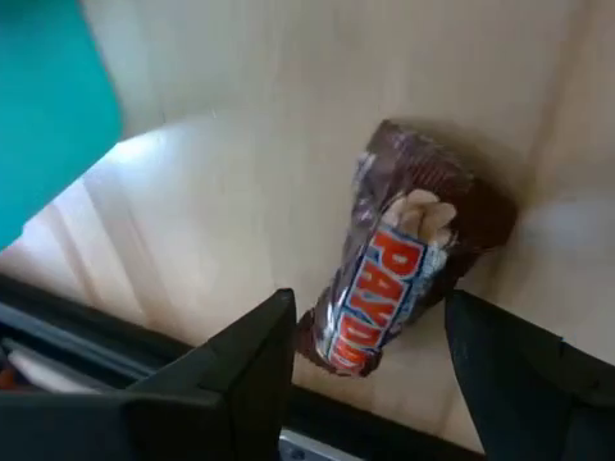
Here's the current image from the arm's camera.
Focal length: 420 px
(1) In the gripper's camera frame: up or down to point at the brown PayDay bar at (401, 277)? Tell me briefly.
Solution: Up, as the camera sees it.
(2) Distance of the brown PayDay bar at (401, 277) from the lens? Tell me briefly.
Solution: The depth is 101 millimetres.
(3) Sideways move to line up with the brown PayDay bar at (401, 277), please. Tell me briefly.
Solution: 6 millimetres right.
